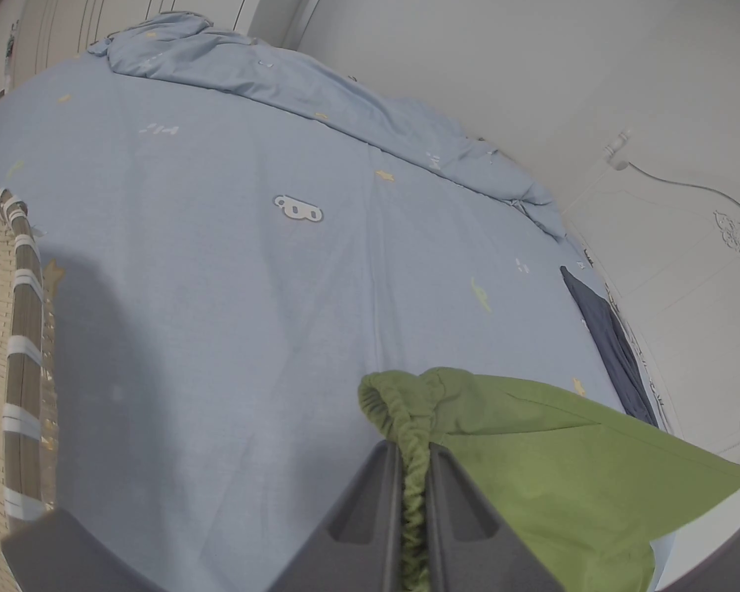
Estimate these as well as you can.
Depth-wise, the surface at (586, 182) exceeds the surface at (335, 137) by 50.4 cm.
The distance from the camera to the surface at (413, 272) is 27.3 cm.
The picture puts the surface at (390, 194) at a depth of 35.5 cm.
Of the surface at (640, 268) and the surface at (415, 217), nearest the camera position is the surface at (415, 217).
